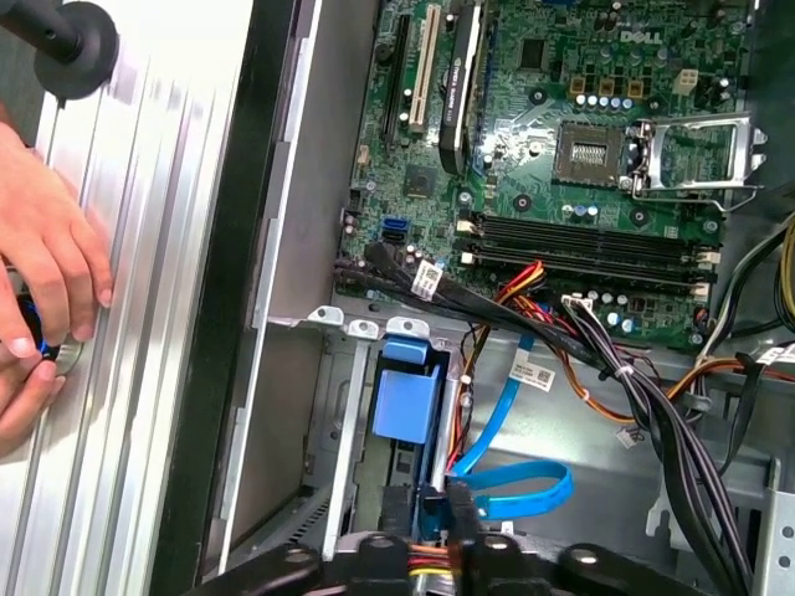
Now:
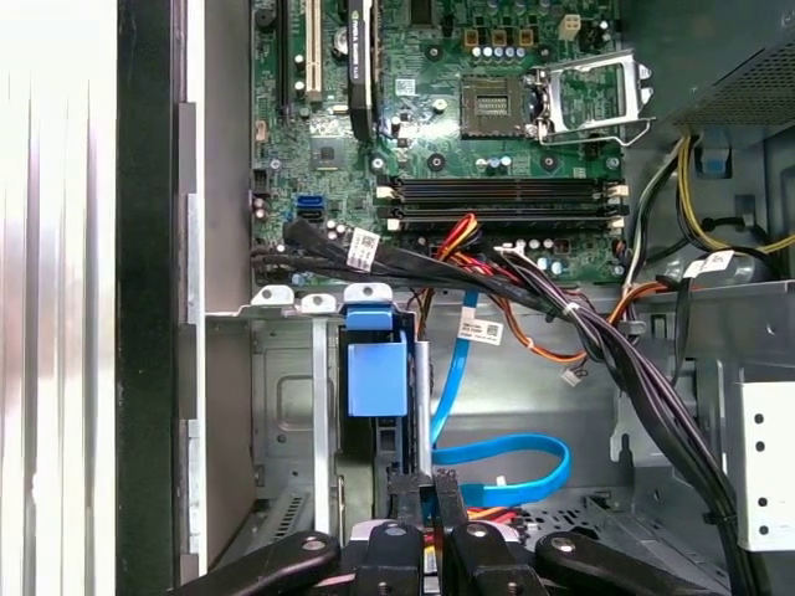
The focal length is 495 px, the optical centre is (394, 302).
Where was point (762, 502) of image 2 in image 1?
out of view
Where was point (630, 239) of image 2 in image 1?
[716, 308]
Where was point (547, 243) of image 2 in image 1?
[620, 300]
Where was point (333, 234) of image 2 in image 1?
[411, 257]
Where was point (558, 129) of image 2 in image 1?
[654, 185]
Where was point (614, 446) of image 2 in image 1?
[651, 519]
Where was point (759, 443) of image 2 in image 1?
[784, 558]
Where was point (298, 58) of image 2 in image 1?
[407, 92]
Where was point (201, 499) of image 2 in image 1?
[237, 476]
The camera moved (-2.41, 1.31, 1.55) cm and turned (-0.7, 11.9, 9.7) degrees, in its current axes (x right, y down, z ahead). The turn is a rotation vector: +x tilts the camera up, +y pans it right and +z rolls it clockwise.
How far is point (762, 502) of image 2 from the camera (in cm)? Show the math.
Same point in image 1: out of view, so can't triangulate
Depth by eye: about 17.7 cm
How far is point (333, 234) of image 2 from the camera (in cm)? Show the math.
Same point in image 1: (411, 257)
Lens distortion: small
Corrected for the turn = (411, 257) rotated by (0.7, -11.9, -9.7) degrees = (299, 257)
Parallax in x = 299 - 333 = -34 px
Pixels from centre = 299 - 394 = -95 px
Depth = (focal length * move right - pixels from centre * move ahead) / parallax = (495 * (-2.41) - (-95) * 1.55) / (-34) = (-1192.95 - (-147.25)) / (-34) = -1045.7 / (-34) = 30.8 cm
